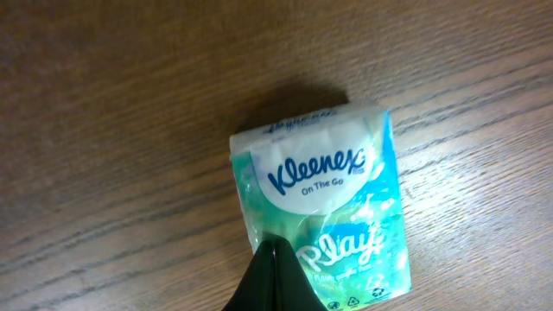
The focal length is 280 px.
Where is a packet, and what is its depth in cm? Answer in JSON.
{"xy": [315, 168], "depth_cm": 8.7}
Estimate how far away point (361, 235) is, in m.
0.094
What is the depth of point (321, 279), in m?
0.096
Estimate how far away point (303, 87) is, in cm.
10.6
